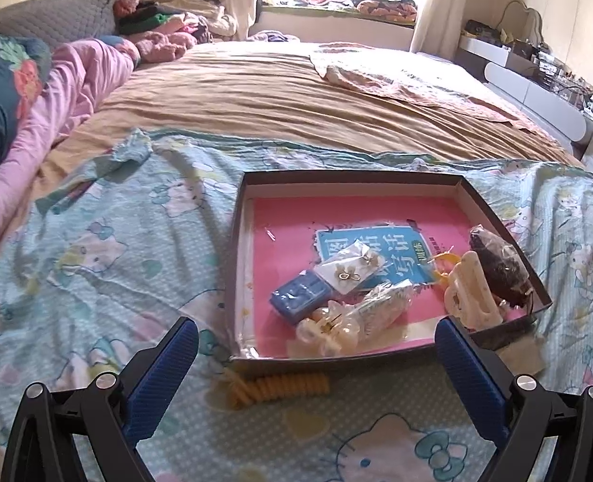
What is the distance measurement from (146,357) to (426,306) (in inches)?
9.58

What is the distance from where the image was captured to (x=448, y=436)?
0.535 feet

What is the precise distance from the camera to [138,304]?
24.7 centimetres

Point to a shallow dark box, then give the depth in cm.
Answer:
[349, 178], 35.5 cm

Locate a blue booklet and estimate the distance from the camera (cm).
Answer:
(391, 247), 30.1 cm

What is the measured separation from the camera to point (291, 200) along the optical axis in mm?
357

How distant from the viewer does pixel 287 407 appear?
18.8 cm

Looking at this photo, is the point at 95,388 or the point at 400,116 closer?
the point at 95,388

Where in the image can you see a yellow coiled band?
[281, 385]

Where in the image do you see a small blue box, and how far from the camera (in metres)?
(300, 295), 0.231 metres

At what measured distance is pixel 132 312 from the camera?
23.9cm

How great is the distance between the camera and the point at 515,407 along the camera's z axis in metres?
0.053

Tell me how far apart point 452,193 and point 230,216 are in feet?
1.007

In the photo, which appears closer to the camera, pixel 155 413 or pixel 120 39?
pixel 155 413

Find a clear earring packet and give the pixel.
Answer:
(353,266)

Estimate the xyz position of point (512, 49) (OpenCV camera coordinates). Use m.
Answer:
(1.768, -1.623, 1.538)

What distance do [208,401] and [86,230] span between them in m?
0.273

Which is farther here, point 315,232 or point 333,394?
point 315,232

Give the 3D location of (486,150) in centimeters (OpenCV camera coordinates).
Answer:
(41.1, -20.0, 51.9)

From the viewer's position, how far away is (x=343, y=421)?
0.587ft

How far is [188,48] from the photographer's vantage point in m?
1.278

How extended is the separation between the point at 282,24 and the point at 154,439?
9.575ft
